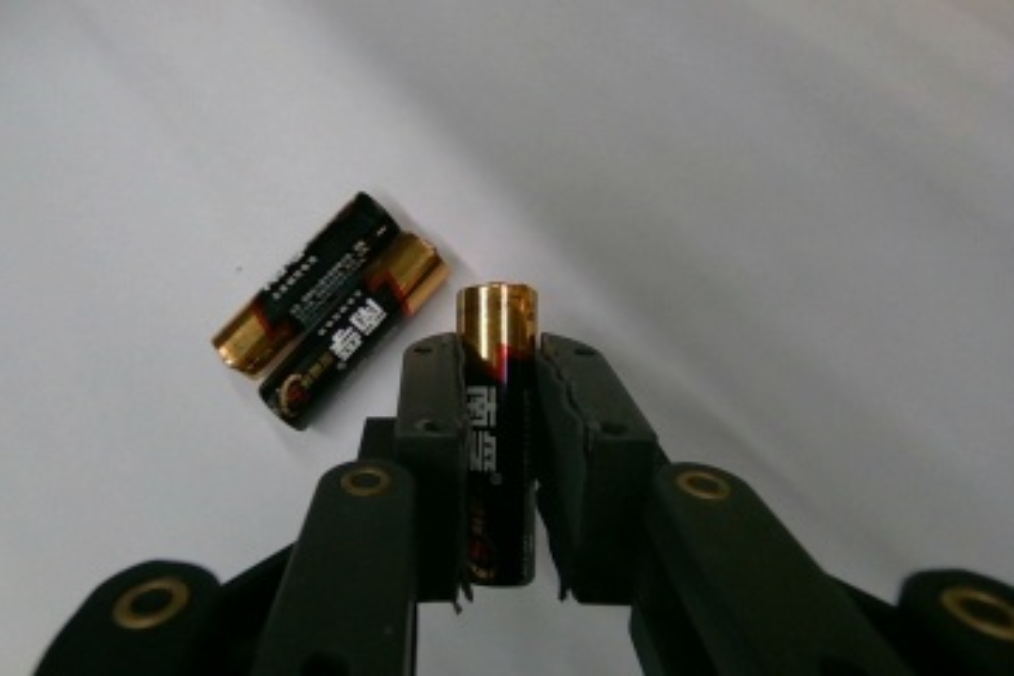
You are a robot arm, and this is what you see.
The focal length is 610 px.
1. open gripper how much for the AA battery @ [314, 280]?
14 mm
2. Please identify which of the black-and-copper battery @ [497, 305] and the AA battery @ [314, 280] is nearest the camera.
The black-and-copper battery
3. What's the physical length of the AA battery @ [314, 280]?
49 mm
